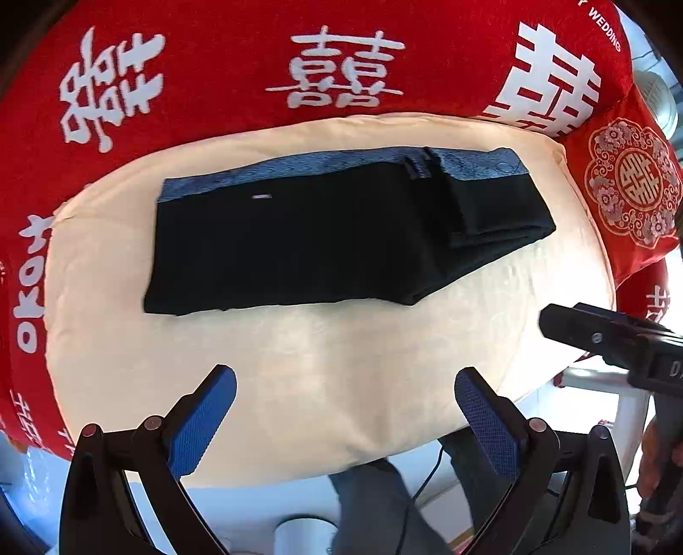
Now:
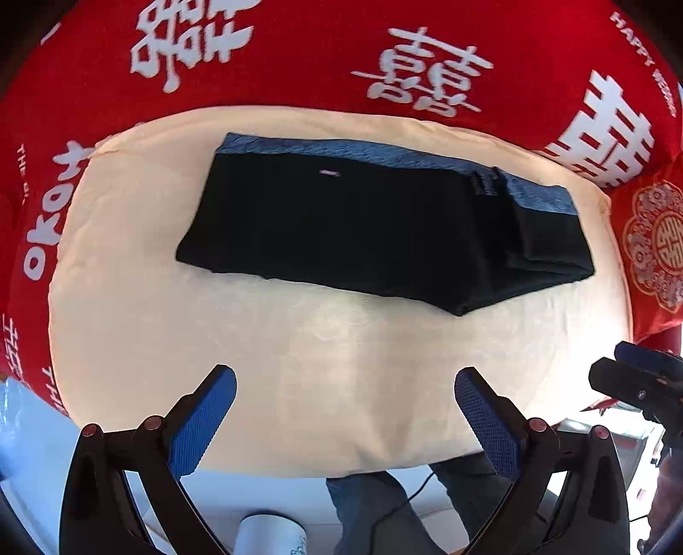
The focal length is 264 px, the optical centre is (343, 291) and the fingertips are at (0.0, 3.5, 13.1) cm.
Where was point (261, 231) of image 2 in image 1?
[211, 267]
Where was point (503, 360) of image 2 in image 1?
[466, 338]
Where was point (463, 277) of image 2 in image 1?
[409, 267]
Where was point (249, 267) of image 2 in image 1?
[209, 303]
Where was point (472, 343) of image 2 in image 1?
[432, 328]
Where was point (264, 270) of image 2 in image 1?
[221, 304]
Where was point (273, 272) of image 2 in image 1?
[229, 304]
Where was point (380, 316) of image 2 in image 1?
[335, 322]
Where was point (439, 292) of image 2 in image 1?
[387, 286]
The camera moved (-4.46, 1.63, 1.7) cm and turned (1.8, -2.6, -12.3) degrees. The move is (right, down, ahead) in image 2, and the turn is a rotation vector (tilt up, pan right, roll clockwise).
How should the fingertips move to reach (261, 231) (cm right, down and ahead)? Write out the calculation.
In image 1: (211, 267)
Lens distortion: too large to triangulate
Depth ≈ 27.0 cm
Right of the camera ≈ -8.9 cm
Down from the camera ≈ -6.5 cm
From the fingertips = (right, down, depth) - fingertips = (-8.9, -6.5, 27.0) - (0.0, 3.5, 13.1) = (-8.9, -10.0, 13.9) cm
If I closed now, would that point be between the fingertips? no
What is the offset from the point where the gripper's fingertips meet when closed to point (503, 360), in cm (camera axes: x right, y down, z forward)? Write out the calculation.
In image 1: (466, 338)
Lens distortion: too large to triangulate
Depth ≈ 28.8 cm
Right of the camera ≈ 20.6 cm
Down from the camera ≈ 8.9 cm
From the fingertips = (right, down, depth) - fingertips = (20.6, 8.9, 28.8) - (0.0, 3.5, 13.1) = (20.6, 5.4, 15.7) cm
If I closed now, would that point be between the fingertips? no
